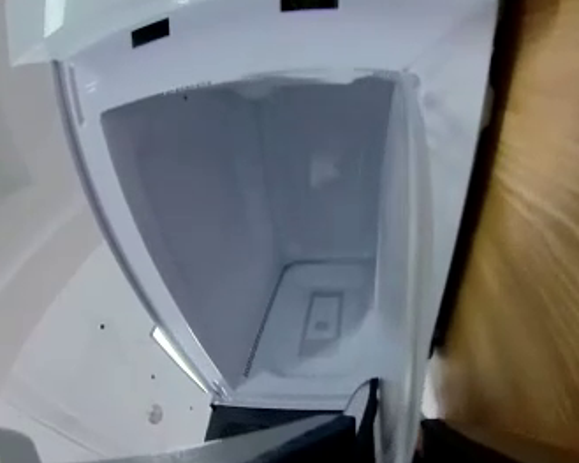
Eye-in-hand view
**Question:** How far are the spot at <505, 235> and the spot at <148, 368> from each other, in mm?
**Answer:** 3402

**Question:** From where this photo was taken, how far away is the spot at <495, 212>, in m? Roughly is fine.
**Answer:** 0.12

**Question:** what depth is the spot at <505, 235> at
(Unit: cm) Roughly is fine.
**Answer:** 11

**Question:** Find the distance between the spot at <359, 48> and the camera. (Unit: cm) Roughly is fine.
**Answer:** 11

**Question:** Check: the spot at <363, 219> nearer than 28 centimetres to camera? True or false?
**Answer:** false

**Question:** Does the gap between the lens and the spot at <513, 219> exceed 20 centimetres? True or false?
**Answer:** false

